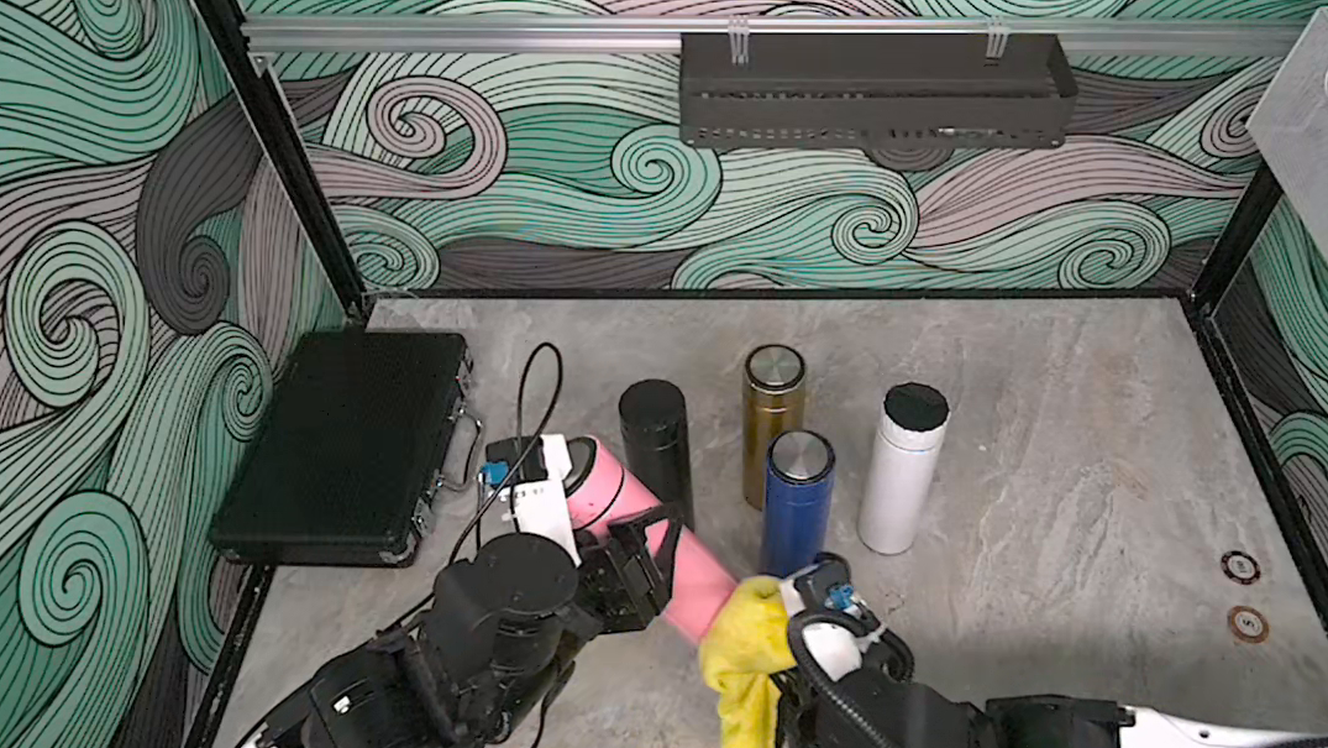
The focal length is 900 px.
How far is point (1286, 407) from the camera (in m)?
1.113
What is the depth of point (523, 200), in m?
1.174
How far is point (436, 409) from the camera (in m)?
1.042
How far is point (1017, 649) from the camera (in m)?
0.928
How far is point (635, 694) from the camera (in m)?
0.884
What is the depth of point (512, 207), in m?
1.175
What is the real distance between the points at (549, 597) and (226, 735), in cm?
59.9
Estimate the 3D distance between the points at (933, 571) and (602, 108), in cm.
65.5
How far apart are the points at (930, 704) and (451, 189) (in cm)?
91.4
